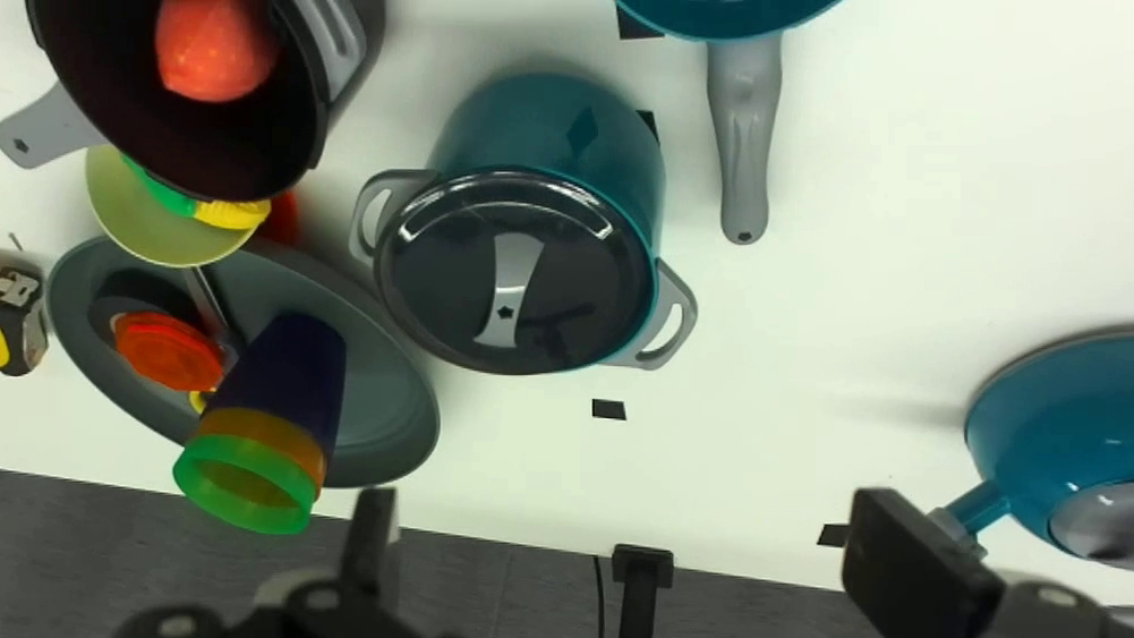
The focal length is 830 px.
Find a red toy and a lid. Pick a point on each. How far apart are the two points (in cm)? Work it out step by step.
Red toy: at (194, 41), depth ~ 32.4 cm
Lid: at (516, 275), depth ~ 33.4 cm
Difference across the image ~ 15.5 cm
Depth difference = 33.4 - 32.4 = 1.0 cm
Total distance = sqrt(difference across the image**2 + depth difference**2) = sqrt(15.5**2 + 1.0**2) = 15.5 cm
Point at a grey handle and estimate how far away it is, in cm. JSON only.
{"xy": [672, 296], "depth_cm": 34.1}
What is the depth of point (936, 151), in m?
0.35
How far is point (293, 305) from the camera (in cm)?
48.6
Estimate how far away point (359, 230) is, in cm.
34.1
